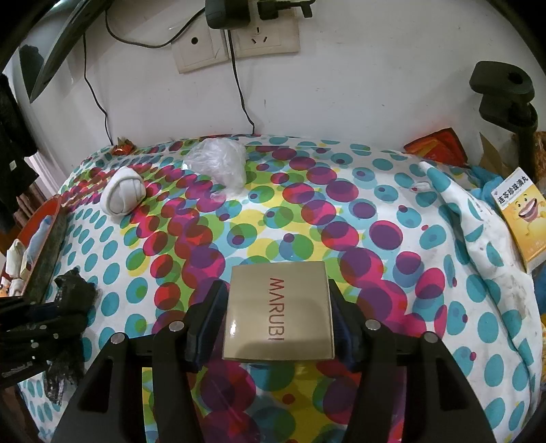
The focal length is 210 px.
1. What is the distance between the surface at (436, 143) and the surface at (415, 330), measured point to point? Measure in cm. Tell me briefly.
About 21.2 cm.
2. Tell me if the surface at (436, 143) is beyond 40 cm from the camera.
No.
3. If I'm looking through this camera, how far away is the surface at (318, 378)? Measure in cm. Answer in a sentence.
I'd estimate 9.1 cm.
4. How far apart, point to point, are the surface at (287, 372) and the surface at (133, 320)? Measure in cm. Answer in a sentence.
I'd say 11.8 cm.
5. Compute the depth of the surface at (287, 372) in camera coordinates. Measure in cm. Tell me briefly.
9.6 cm.
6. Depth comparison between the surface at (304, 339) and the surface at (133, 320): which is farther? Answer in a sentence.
The surface at (133, 320) is the more distant one.
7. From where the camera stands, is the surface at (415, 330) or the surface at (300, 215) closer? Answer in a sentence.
The surface at (415, 330) is closer to the camera.
